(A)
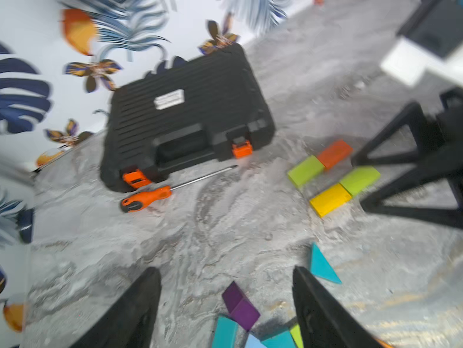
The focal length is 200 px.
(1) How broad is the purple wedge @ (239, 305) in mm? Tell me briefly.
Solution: Maybe 35 mm.
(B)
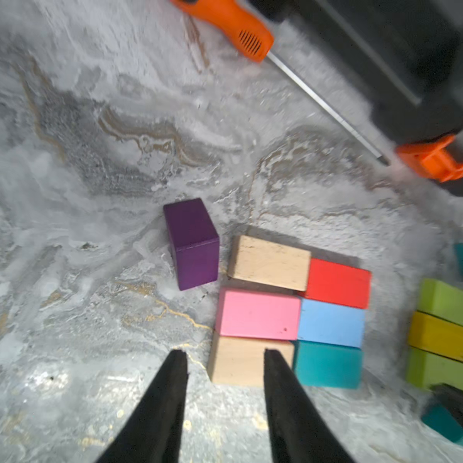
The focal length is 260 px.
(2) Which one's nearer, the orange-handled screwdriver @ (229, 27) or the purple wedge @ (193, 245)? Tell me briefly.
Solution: Closer: the purple wedge
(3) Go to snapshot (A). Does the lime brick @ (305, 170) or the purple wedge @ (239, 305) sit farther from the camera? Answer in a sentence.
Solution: The lime brick lies farther out.
